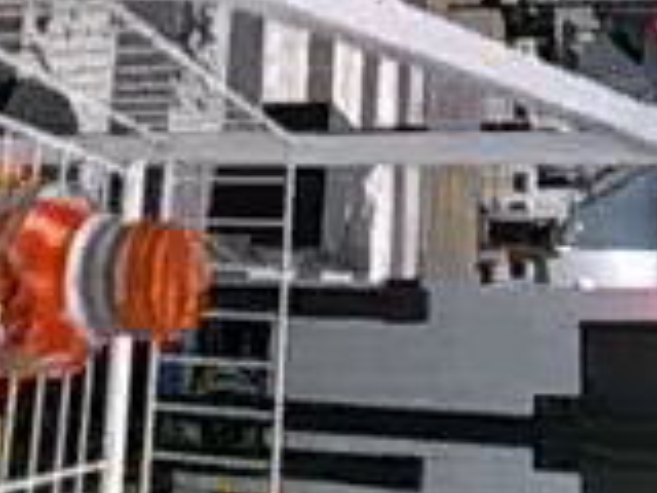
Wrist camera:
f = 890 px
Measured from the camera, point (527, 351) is 1.9 meters away.
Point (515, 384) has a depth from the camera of 1.9 meters.
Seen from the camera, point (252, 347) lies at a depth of 2.2 meters.
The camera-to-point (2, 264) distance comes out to 0.3 meters.
